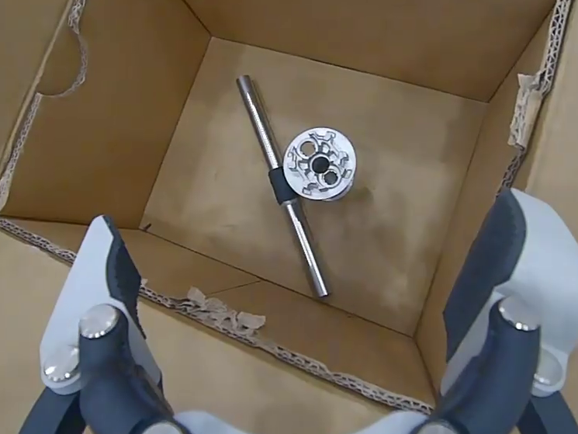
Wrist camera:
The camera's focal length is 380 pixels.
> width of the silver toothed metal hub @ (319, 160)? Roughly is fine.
around 6 centimeters
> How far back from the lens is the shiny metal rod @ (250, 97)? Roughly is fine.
around 37 centimeters
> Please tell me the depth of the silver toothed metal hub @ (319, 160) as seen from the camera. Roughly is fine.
around 30 centimeters
